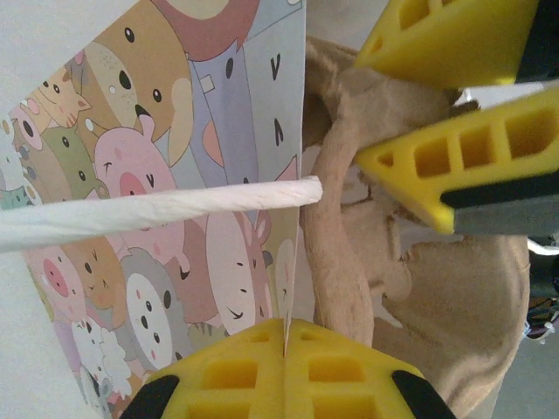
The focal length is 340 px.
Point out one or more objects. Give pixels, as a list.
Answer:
- paper bag (131,148)

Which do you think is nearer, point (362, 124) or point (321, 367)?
point (321, 367)

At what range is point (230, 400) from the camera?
0.059 meters

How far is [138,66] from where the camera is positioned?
12.7cm

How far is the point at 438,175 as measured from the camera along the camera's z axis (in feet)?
0.298

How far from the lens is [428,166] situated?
99 millimetres

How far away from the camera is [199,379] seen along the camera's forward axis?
6.3 cm

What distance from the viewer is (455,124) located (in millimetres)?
89

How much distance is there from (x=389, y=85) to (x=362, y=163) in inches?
0.96

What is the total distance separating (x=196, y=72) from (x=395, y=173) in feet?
0.233

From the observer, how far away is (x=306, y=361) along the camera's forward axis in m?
0.068

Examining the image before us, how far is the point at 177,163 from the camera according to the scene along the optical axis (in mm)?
129

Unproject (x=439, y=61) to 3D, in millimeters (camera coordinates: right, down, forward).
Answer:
(54, -50, 115)

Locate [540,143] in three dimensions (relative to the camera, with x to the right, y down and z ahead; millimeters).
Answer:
(61, -15, 80)

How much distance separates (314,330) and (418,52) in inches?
3.65

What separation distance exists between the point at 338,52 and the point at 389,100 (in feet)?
0.077

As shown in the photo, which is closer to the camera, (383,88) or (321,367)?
(321,367)
